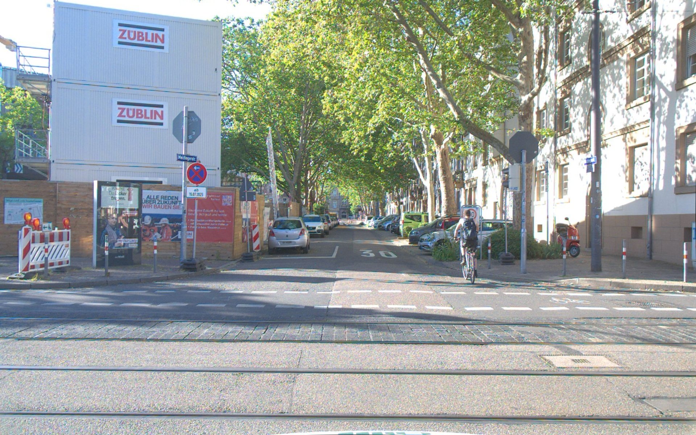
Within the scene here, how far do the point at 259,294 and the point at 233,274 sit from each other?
14.8 ft

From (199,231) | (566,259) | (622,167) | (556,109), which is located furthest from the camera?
(556,109)

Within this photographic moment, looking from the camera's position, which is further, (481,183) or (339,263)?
(481,183)

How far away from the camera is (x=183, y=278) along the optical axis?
15416 millimetres

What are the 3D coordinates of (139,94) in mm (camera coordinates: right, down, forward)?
(-8157, -4350, 22293)

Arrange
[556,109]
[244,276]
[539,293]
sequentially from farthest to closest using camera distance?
[556,109] → [244,276] → [539,293]

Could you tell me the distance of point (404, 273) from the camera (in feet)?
55.2

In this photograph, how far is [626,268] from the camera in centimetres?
1709

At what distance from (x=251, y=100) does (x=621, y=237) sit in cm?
3964

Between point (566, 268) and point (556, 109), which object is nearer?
point (566, 268)

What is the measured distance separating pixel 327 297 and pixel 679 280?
29.5 ft

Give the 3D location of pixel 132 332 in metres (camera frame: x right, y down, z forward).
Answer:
(-3.08, 1.57, 8.15)

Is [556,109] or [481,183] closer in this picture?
[556,109]

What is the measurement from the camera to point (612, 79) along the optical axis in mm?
23411

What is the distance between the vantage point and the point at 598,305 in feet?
35.7

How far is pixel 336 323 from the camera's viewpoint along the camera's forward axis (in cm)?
904

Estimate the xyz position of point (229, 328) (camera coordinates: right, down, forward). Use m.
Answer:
(-1.82, 1.60, 8.56)

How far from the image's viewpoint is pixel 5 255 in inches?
781

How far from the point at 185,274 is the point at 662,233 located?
1537cm

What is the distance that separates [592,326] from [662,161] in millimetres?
13120

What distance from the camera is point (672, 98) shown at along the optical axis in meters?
19.1

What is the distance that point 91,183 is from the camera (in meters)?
20.5

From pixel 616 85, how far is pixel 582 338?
1784 cm
